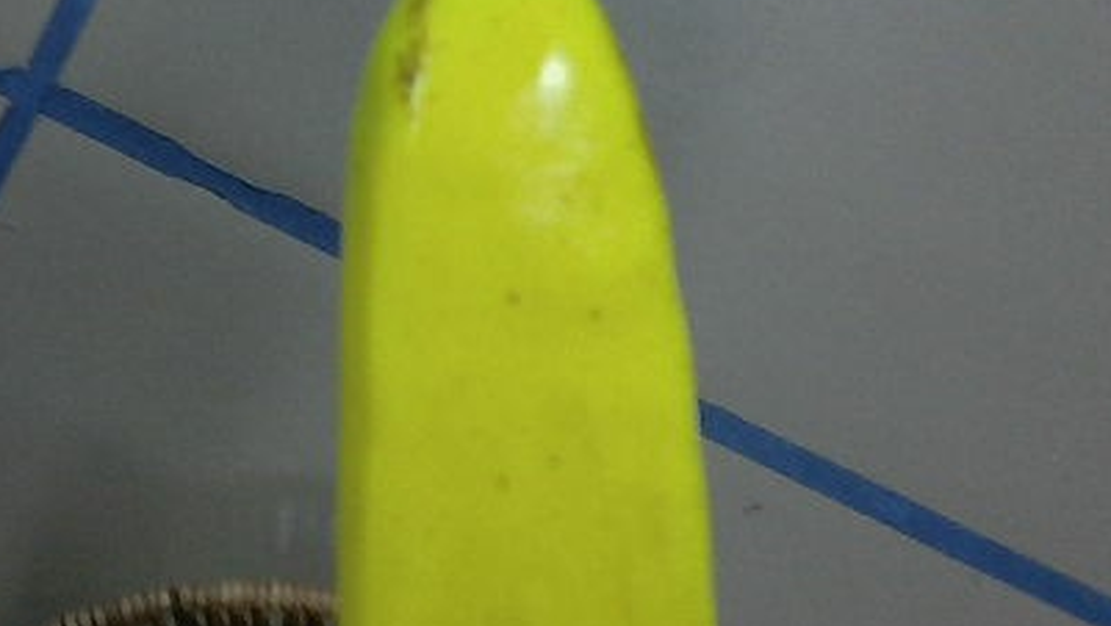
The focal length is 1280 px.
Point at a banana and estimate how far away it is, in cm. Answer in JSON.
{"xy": [527, 563], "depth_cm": 10.1}
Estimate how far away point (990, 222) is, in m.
0.39
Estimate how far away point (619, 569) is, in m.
0.10
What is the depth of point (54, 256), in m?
0.37
